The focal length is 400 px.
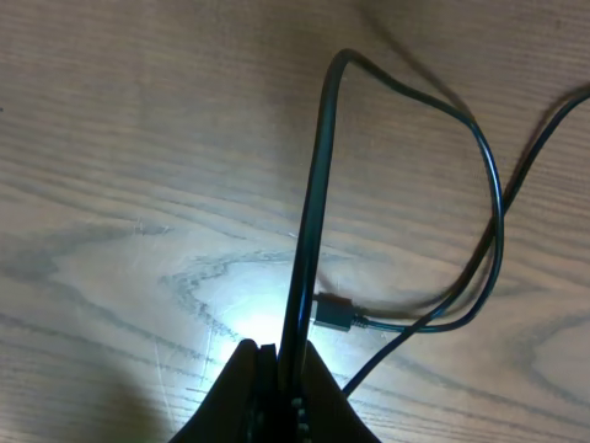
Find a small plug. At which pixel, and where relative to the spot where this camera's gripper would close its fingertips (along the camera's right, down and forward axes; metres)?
[332, 313], offset (0.027, 0.020, 0.142)

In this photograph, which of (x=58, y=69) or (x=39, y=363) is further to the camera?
(x=39, y=363)

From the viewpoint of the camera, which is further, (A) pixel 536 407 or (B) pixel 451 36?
(A) pixel 536 407

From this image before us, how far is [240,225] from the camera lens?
0.752 ft

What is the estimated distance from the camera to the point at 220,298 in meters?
0.236

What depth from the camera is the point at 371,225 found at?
232mm

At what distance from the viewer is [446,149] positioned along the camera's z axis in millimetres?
227

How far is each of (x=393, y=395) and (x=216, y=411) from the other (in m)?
0.219

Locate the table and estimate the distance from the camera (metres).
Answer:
[64,185], 0.221 metres

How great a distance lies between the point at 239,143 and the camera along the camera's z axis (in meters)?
0.222

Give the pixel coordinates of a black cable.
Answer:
(311, 209)

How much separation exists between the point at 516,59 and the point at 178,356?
0.257 metres

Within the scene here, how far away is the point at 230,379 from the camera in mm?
71

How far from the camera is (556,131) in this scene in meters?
0.228

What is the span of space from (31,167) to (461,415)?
0.299m

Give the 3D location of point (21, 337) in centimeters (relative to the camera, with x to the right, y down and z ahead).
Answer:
(-16.9, 7.2, 23.6)

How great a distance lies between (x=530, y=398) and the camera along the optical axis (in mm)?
254

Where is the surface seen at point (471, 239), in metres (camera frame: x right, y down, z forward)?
(0.102, 0.010, 0.236)

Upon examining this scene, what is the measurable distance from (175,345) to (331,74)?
0.597ft
